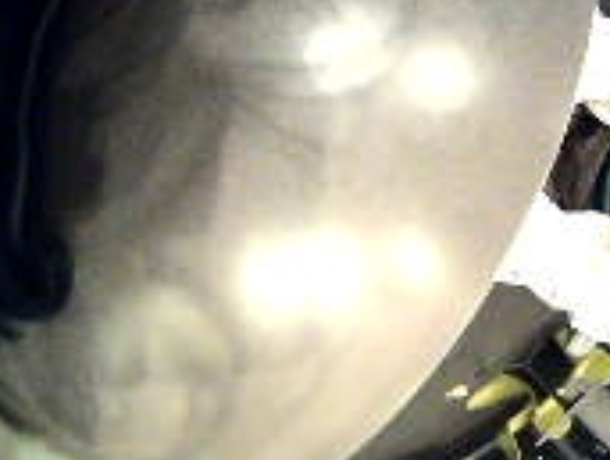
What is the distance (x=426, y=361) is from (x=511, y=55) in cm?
14.2

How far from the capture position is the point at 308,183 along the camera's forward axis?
7.2 cm

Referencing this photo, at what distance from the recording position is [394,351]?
108mm

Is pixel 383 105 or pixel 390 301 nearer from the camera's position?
pixel 383 105

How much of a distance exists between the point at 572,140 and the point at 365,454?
2.58 meters

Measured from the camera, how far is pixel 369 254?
8.5 cm

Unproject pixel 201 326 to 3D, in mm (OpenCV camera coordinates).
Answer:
(-34, 29, 84)

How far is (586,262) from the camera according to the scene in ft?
0.57

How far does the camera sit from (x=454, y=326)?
4.35 inches

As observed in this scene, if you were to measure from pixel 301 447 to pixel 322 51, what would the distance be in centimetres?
17.5

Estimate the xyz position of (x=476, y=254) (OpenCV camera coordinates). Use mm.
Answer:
(69, 10, 94)

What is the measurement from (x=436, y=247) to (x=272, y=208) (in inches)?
2.30

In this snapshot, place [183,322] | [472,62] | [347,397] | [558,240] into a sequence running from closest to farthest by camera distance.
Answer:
1. [472,62]
2. [183,322]
3. [347,397]
4. [558,240]

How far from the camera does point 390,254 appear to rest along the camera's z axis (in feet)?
0.28

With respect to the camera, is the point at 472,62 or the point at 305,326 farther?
the point at 305,326

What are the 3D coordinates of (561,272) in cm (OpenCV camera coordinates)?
(26.3, 4.5, 19.0)

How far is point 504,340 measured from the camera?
1507 mm

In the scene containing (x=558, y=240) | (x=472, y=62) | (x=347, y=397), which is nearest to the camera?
(x=472, y=62)

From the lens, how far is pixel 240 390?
0.324ft

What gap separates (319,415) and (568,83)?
7.55 inches

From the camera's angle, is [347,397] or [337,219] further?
[347,397]

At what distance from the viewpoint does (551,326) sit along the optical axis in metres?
1.66

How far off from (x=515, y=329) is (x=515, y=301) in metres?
0.38
